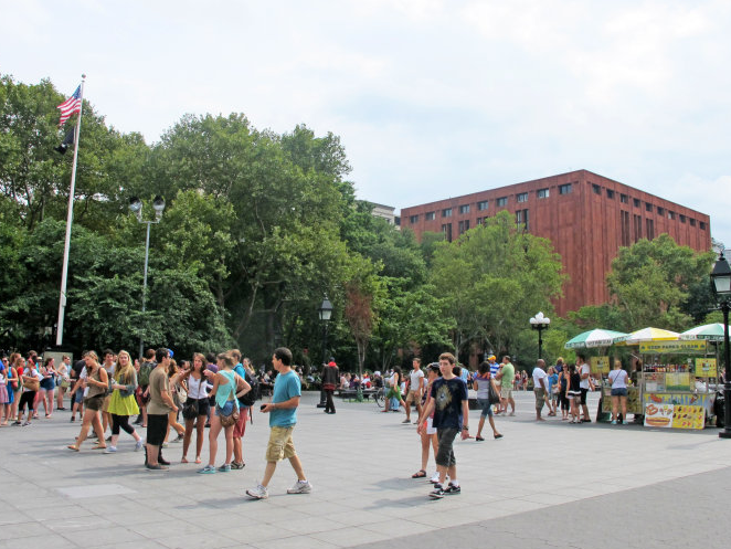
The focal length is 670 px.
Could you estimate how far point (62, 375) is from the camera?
21.4 meters

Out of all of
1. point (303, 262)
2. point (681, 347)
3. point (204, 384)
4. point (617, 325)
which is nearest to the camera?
point (204, 384)

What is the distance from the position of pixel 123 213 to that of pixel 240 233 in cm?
710

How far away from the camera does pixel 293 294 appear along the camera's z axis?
36467 mm

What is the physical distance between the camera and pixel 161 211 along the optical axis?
3210 cm

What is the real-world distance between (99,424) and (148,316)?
58.3 feet

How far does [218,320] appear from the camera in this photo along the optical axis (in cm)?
3225

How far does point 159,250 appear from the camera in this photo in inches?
1311

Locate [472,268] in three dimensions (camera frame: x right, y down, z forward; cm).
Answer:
(952, -50, 6020)

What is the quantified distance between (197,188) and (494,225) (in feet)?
123

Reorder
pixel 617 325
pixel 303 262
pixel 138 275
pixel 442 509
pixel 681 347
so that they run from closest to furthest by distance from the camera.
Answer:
1. pixel 442 509
2. pixel 681 347
3. pixel 138 275
4. pixel 303 262
5. pixel 617 325

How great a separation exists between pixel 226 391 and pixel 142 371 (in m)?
4.72

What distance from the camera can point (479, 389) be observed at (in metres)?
15.4

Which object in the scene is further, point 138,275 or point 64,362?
point 138,275

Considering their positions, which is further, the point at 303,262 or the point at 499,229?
the point at 499,229

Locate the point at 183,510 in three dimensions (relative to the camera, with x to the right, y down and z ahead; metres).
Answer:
(-1.97, 2.56, 7.22)

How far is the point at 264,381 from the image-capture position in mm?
33119

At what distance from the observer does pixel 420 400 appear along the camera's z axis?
17.4 meters

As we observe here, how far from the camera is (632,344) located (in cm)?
2121

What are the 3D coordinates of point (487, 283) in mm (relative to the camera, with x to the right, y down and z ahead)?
(10326, 747, 57021)

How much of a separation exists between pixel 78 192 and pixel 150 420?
3098cm

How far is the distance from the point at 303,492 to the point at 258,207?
29.4 metres

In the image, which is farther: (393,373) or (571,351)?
(571,351)
